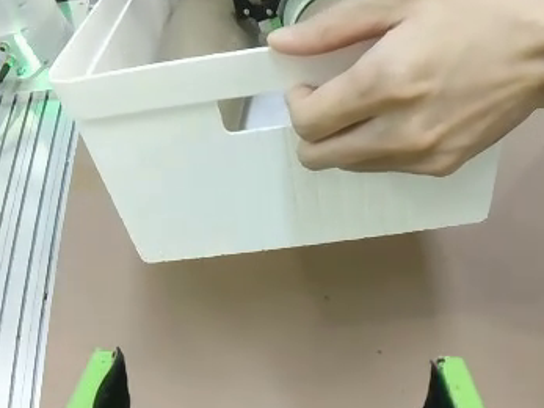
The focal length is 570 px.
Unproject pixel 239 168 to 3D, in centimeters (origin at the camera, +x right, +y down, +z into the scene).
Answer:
(-1.9, -2.1, 33.1)

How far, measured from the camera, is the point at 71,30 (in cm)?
92.3

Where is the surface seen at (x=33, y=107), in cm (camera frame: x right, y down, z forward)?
(-40.0, -16.2, 87.3)

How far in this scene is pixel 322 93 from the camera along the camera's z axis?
252mm

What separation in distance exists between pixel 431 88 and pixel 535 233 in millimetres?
392

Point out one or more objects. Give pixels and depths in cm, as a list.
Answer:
- basket (206, 184): 33.9 cm

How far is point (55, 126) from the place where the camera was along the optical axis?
84.8cm

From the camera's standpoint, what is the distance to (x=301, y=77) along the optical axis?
281 mm

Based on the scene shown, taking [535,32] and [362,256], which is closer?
[535,32]

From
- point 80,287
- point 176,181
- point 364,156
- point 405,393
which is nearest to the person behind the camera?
point 364,156

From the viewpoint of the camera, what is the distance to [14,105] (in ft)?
2.88

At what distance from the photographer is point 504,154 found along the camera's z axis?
60.5 cm

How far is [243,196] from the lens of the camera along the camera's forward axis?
348mm

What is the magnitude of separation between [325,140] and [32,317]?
0.56 metres

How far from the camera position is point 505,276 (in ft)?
1.73

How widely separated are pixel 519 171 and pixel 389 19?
0.42 m

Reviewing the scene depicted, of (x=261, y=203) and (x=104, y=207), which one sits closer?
(x=261, y=203)

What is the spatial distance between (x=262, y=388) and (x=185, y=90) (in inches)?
11.86
